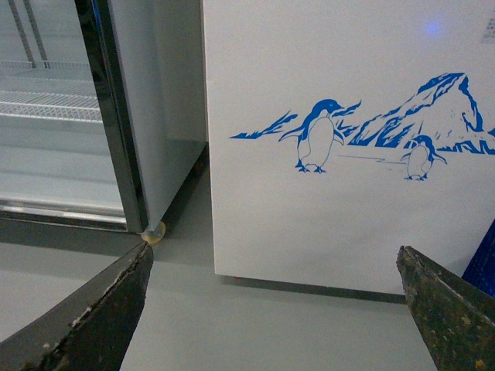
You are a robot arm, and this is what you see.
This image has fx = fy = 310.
Q: If a hook dragged the blue penguin at pixel <421, 158> horizontally until it reached the nearer side edge of the picture, would it move right or left?
A: Right.
Q: Of the two sideways gaps around the fridge at pixel <351, 108>, is the gap to the left border the larger one?
A: Yes.
Q: From the camera's perspective, should a hand pushing the blue penguin at pixel <421, 158> sideways toward the gripper start on its left or right side?
A: Right.
